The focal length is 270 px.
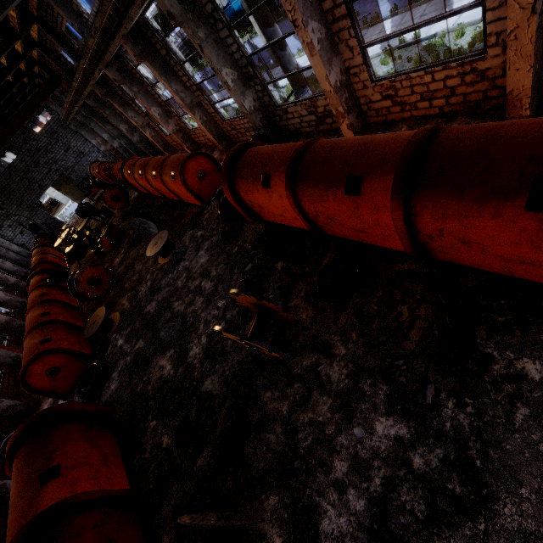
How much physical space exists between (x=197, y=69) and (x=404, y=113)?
149 feet

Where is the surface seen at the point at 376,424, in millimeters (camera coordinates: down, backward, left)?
(2803, -4969, -1918)

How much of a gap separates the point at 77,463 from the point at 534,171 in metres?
11.3

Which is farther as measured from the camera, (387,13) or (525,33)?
(387,13)

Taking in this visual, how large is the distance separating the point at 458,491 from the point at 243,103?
13.0 m

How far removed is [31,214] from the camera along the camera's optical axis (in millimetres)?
35062

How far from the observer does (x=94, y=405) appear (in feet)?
30.4

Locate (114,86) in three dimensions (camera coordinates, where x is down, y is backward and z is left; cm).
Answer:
(-1277, -1870, 1078)

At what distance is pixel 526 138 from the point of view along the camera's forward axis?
3.74 metres

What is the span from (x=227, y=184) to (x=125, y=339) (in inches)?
321

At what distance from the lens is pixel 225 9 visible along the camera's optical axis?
108 feet

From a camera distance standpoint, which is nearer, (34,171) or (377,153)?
(377,153)

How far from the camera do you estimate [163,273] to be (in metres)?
12.8

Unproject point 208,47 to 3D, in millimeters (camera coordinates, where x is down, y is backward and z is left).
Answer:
(-8053, -9742, 2268)

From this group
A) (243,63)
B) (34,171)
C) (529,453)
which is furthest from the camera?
(34,171)

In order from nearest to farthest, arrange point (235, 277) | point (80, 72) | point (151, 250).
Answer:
point (235, 277), point (151, 250), point (80, 72)

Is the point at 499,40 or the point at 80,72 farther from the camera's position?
the point at 80,72

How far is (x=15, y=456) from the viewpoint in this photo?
7664mm

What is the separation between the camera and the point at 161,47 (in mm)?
12289

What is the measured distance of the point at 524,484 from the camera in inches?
144

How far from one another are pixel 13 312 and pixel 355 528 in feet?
90.6

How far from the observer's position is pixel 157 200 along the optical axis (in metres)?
18.9

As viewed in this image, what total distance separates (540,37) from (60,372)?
707 inches
